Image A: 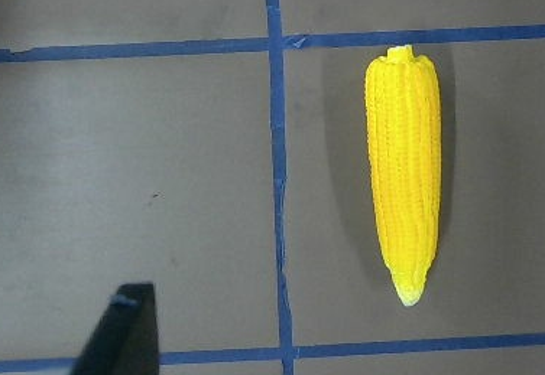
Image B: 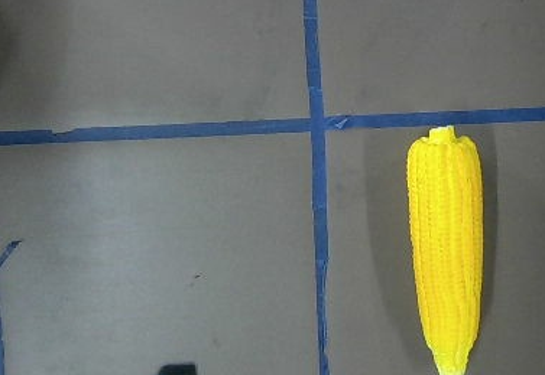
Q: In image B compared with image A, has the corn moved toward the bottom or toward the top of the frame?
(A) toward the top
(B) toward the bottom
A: B
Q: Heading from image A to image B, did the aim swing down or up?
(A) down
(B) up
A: B
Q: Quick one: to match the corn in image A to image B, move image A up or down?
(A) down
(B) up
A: A
